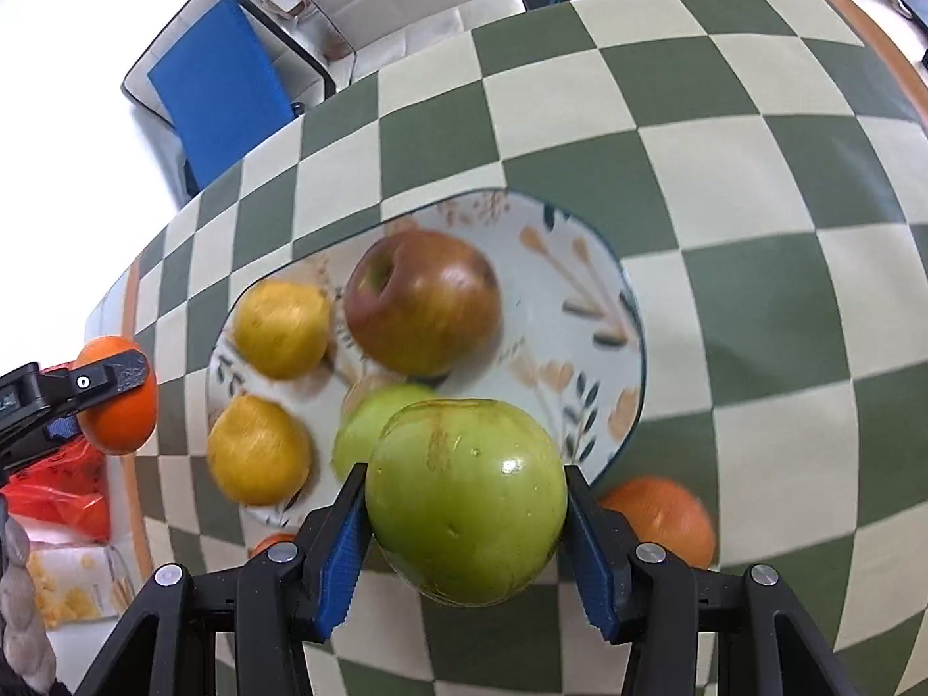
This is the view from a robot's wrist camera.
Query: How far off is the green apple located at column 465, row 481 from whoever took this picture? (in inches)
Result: About 3.3 in
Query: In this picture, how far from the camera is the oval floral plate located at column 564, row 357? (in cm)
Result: About 17.6 cm
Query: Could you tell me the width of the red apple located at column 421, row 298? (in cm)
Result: About 6.2 cm
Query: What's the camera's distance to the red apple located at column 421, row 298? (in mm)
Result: About 146 mm
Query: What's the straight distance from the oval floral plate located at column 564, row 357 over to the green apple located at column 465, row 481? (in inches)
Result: About 4.2 in
